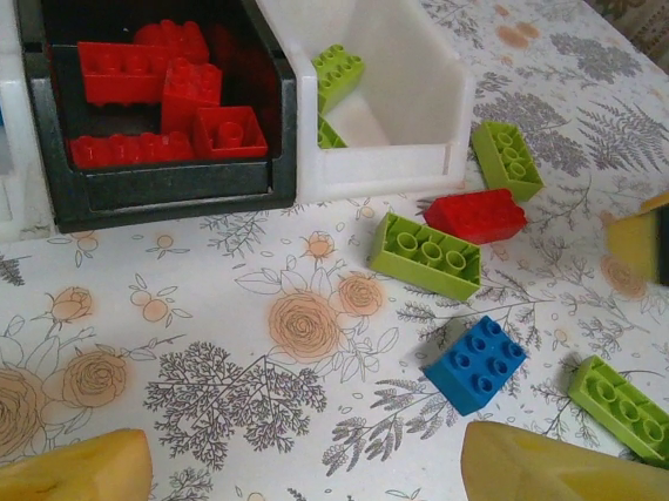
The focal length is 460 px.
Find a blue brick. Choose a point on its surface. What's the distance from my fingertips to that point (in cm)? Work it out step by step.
Where the fingertips would meet: pixel (306, 449), depth ≈ 9.4 cm
Blue brick: pixel (485, 358), depth ≈ 24.5 cm
Forward = object depth − fingertip depth = 24.5 − 9.4 = 15.1 cm
Right of the fingertips ≈ 9.9 cm
Down from the fingertips ≈ 0.7 cm
Total distance = √(forward² + right² + down²) = √(15.1² + 9.9² + 0.7²) = 18.1 cm
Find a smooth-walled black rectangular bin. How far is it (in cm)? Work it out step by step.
Location: (99, 198)
Opposite edges: (34, 117), (294, 87)
Size in the image = √((294 − 34)² + (117 − 87)²) = 262 px
Real size ≈ 11.9 cm
Depth = focal length × real size ÷ size in the image = 460 × 11.9 ÷ 262 = 20.9 cm
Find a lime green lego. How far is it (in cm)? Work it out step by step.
Location: (414, 252)
Opposite edges: (375, 239), (479, 276)
Size in the image = √((479 − 375)² + (276 − 239)²) = 110 px
Real size ≈ 6.6 cm
Depth = focal length × real size ÷ size in the image = 460 × 6.6 ÷ 110 = 27.6 cm
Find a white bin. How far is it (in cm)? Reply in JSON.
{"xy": [404, 123], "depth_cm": 32.5}
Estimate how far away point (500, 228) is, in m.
0.303
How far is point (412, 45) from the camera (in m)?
0.306
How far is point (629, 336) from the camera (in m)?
0.311
